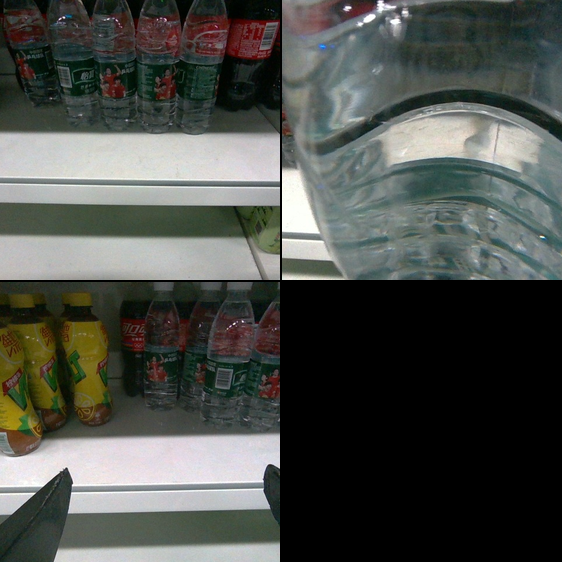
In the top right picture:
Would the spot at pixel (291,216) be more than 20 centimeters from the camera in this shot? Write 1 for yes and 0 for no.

1

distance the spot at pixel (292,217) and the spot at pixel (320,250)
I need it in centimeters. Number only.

6

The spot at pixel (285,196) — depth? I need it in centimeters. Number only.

38

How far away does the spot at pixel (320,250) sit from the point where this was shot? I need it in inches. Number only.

13

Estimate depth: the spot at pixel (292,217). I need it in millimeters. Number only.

346

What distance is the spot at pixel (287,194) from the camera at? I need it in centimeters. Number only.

38

